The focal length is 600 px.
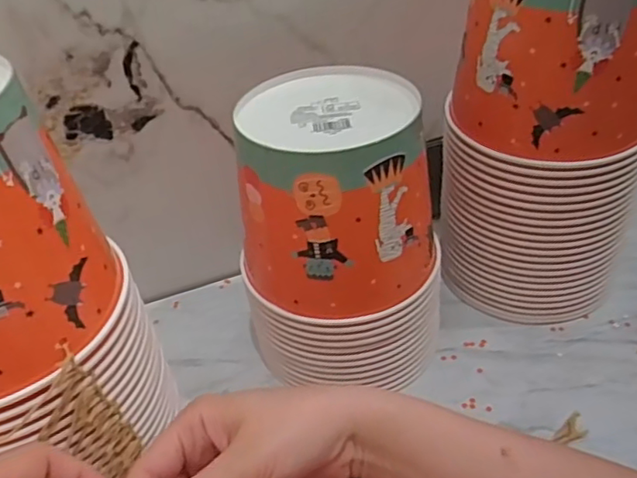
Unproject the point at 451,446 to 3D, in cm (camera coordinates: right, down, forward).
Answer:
(7.1, 11.1, 31.5)

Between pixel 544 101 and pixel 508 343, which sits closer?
pixel 544 101

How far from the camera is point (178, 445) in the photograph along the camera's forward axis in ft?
1.015

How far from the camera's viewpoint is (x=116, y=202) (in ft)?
1.789

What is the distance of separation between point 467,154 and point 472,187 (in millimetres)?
29

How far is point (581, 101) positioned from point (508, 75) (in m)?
0.052

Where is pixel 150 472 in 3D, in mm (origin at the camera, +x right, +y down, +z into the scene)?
(-86, 120, 302)

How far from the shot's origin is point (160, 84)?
1.659 feet

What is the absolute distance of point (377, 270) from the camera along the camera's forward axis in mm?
424

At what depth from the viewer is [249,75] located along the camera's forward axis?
0.555 m

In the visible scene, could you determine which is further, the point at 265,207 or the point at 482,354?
the point at 482,354

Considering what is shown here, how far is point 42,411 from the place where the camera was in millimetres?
317

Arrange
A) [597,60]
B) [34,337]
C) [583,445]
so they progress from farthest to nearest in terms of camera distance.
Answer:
[583,445] > [597,60] > [34,337]

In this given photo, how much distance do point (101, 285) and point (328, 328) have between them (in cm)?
17.6

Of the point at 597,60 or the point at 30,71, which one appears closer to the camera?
the point at 597,60

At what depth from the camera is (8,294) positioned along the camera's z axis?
0.288 metres

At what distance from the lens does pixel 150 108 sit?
515 millimetres

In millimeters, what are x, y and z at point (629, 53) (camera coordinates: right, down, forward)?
(205, -122, 404)

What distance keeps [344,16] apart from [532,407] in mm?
364

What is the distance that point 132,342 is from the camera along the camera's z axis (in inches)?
14.72

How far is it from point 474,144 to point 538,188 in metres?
0.060

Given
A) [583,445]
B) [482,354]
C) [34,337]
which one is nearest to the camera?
[34,337]

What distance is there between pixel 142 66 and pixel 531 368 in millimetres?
410
